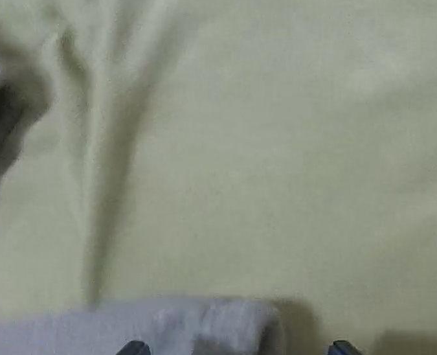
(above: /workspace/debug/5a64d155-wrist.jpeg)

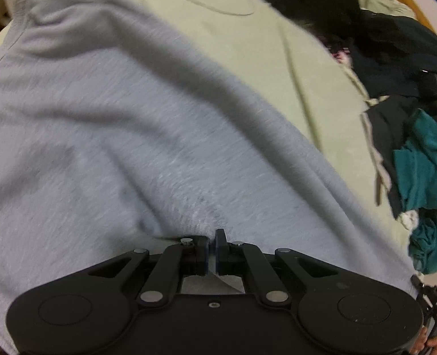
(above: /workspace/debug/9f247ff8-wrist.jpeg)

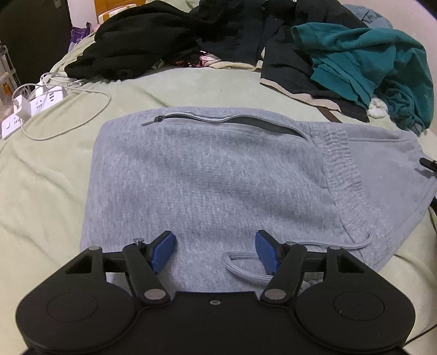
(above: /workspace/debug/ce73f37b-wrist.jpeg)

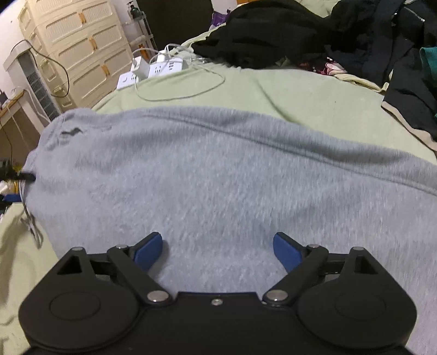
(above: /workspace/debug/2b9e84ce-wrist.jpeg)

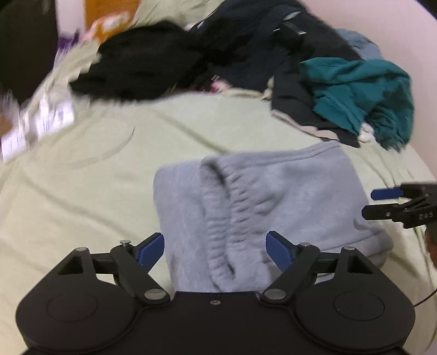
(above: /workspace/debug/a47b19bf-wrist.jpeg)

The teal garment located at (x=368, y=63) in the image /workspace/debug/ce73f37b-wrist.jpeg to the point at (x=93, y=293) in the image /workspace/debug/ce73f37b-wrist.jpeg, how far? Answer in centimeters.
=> It comes to 60.5cm.
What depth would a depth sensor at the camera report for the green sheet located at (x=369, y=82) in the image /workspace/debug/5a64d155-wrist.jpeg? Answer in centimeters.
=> About 19.0cm.
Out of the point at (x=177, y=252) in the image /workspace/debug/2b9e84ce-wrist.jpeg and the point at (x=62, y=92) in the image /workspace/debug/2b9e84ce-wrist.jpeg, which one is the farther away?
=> The point at (x=62, y=92) in the image /workspace/debug/2b9e84ce-wrist.jpeg is further.
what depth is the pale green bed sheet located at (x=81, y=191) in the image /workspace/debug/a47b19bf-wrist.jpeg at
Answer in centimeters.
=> About 27.1cm from the camera.
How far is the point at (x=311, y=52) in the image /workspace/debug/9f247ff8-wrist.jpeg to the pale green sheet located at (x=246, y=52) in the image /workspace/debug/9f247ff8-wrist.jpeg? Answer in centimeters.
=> I'd say 18.7cm.
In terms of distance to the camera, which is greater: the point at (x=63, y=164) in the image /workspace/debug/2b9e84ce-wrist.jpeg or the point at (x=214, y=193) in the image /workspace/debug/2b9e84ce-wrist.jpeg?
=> Looks like the point at (x=63, y=164) in the image /workspace/debug/2b9e84ce-wrist.jpeg.
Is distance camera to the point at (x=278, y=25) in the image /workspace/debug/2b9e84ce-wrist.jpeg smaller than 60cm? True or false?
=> True.
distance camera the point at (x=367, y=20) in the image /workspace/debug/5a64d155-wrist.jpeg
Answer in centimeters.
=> Its depth is about 19.7cm.
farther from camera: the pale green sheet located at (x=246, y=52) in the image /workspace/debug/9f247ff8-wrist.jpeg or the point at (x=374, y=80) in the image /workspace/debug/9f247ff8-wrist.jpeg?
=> That's the point at (x=374, y=80) in the image /workspace/debug/9f247ff8-wrist.jpeg.
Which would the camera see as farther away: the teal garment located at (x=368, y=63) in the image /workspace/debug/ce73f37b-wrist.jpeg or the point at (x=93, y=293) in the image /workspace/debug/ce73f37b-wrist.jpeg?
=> My answer is the teal garment located at (x=368, y=63) in the image /workspace/debug/ce73f37b-wrist.jpeg.
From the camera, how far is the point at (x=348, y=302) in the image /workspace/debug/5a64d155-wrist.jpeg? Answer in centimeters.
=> Roughly 17.3cm.
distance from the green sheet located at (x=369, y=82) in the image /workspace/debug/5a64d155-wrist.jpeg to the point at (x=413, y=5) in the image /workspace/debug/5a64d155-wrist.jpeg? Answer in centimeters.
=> Around 4.4cm, point to point.
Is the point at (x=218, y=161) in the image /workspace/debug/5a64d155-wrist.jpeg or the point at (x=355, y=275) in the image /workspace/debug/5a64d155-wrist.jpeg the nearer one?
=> It looks like the point at (x=355, y=275) in the image /workspace/debug/5a64d155-wrist.jpeg is nearer.
